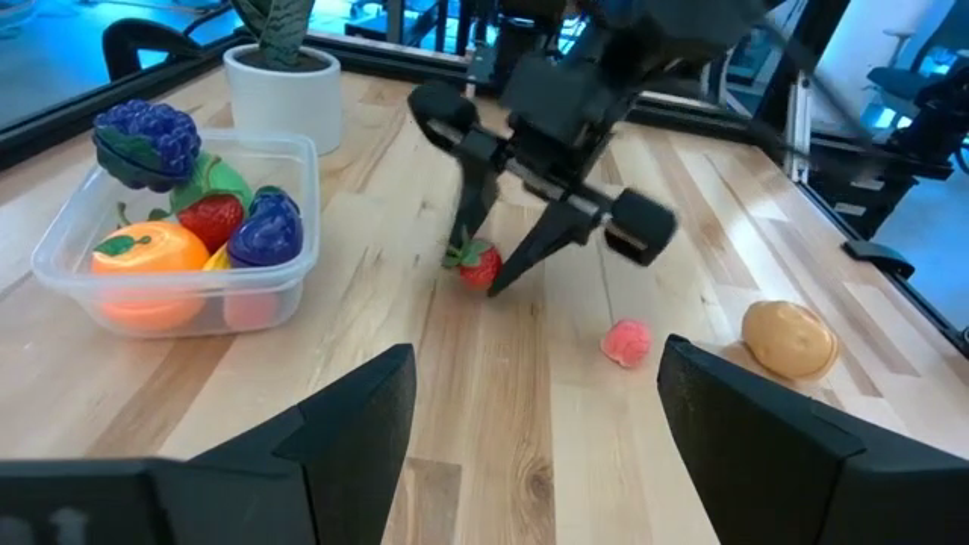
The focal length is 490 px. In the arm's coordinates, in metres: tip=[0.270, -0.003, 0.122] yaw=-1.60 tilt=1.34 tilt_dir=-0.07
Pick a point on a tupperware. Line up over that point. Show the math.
Tupperware: pixel (173, 227)
Where the gripper would land: below the picture
Offset right in the picture: about -0.165 m
Offset up in the picture: about 0.143 m
Picture right, in the arm's axes = (cos(yaw), sin(yaw)) = (cos(-1.60), sin(-1.60)) = (-0.029, -1.000)
Picture up, in the arm's axes = (-sin(yaw), cos(yaw)) = (1.000, -0.029)
Move = offset right * picture right + offset up * picture up = -0.165 * (-0.029, -1.000) + 0.143 * (1.000, -0.029) = (0.148, 0.161) m
Goal = tip + move = (0.270, -0.003) + (0.148, 0.161) = (0.418, 0.158) m
Distance to move = sqrt(0.148^2 + 0.161^2) = 0.219 m
Lined up to begin with (within 0.02 m)? 0.219 >= 0.02, so no
